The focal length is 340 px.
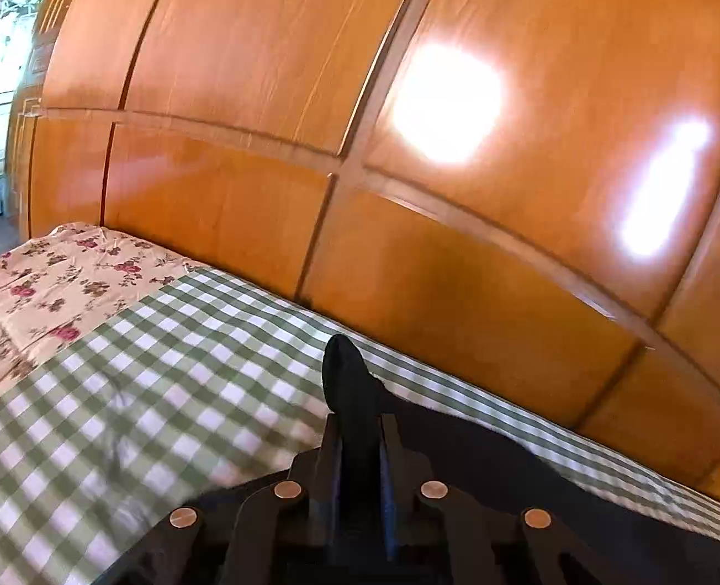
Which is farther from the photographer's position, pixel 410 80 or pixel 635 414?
pixel 635 414

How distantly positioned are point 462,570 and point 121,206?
498mm

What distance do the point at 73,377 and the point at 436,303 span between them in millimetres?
311

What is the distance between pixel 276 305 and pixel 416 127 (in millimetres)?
207

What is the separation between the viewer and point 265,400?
0.694ft

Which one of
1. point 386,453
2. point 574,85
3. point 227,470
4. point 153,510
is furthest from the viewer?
point 574,85

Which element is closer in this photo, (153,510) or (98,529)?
(98,529)

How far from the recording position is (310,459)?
0.09 m

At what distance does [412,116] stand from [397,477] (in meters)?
0.28

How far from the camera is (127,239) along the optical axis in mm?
327

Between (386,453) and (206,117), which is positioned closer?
(386,453)

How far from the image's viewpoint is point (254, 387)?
218 millimetres

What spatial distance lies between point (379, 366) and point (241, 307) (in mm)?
133

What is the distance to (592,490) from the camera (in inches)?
8.82

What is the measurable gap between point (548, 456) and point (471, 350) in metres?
0.13

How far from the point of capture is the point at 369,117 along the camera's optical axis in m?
0.28

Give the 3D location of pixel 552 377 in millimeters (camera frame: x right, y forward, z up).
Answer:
(210, 323, -87)

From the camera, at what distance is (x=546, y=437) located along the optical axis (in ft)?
0.91

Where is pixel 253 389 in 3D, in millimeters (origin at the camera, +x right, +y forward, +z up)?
(-72, 217, -64)

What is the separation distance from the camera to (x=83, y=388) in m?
0.15

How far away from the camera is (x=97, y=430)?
0.450 feet

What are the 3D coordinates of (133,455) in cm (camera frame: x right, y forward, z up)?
(-12.0, 13.7, -8.1)

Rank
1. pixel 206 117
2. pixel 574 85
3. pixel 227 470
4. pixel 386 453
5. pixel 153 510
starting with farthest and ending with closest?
pixel 206 117 > pixel 574 85 > pixel 227 470 > pixel 153 510 > pixel 386 453
